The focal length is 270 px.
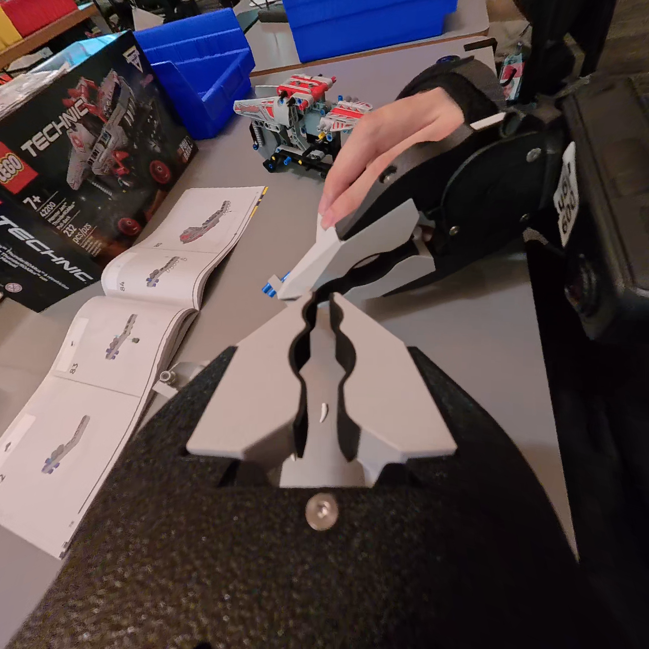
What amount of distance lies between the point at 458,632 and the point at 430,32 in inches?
29.06

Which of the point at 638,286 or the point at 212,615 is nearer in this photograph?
the point at 212,615

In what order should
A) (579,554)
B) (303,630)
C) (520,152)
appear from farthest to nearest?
(579,554) → (520,152) → (303,630)

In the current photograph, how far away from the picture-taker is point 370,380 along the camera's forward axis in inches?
3.27

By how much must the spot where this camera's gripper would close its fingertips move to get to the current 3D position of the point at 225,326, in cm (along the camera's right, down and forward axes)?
(-9.1, 1.6, 10.0)

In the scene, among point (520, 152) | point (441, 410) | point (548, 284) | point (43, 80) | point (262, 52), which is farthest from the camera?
point (262, 52)

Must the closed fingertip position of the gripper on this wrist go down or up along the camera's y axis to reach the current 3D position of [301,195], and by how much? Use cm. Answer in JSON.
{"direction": "up", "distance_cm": 14.3}

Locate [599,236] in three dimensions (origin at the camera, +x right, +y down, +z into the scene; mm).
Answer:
(97, -31, 96)

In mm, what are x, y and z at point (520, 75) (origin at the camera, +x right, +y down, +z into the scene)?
(431, -547, 598)

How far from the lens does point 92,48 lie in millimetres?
306

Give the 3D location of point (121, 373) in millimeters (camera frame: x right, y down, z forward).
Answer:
(-177, 43, 238)

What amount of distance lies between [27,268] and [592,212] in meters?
0.442

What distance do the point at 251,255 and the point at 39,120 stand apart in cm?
22.1

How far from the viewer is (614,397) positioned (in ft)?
0.549

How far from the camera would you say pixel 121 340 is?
0.249 m

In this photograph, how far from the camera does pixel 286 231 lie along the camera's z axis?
0.304 m

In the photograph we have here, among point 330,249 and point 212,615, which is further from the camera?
point 330,249

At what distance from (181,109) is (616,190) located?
0.538 m

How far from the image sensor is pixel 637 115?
0.104 metres

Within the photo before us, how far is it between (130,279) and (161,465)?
0.291m

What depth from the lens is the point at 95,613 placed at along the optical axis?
3.9 centimetres

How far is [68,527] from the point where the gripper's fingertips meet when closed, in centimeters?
23.5

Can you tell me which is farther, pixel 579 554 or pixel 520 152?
pixel 579 554

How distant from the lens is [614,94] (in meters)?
0.111

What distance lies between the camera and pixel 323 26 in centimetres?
49.3

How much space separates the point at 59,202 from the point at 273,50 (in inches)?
24.92

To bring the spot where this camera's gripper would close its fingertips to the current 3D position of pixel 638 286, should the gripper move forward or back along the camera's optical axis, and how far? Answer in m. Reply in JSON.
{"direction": "back", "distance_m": 0.069}
